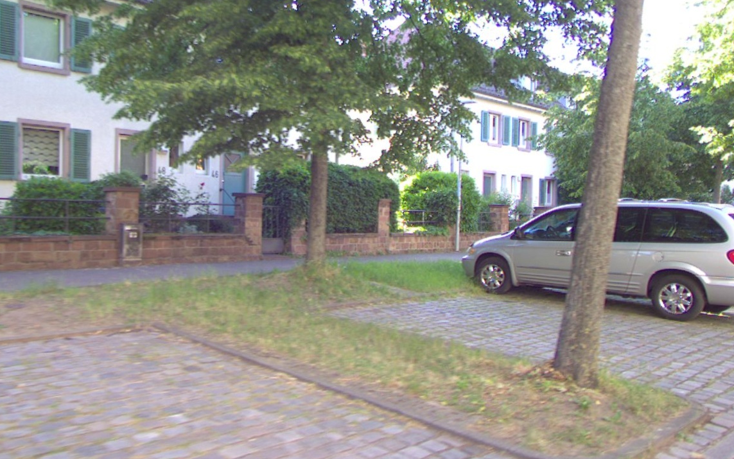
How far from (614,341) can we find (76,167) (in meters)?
12.8

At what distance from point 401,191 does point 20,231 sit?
13.3m

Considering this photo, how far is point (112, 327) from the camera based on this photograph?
265 inches

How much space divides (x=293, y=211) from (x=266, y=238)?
0.93 m

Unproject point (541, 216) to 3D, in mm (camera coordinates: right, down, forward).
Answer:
(3015, -223, 11942)

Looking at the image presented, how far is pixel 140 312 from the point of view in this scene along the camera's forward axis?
24.5 ft

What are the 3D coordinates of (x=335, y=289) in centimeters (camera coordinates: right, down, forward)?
(-53, 94, 1042)

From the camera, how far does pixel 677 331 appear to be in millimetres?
9116

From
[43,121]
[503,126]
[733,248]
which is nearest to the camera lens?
[733,248]

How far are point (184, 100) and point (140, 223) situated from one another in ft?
23.3

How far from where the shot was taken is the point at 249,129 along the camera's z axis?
923cm

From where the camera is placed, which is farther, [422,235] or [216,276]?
[422,235]

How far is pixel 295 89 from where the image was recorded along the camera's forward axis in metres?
8.75

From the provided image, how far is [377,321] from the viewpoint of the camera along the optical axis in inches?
326

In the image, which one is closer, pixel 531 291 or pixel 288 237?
pixel 531 291

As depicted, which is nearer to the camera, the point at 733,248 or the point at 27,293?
the point at 27,293

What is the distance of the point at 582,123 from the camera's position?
19.4 m

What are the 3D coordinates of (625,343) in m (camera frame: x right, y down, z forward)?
(2.96, 1.28, 8.10)

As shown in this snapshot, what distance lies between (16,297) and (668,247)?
943 centimetres

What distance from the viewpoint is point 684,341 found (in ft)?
27.6

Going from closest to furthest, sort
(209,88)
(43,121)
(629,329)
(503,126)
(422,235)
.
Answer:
(209,88) < (629,329) < (43,121) < (422,235) < (503,126)

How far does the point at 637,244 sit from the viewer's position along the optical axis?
10.8 metres

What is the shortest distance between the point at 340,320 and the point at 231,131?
9.44ft
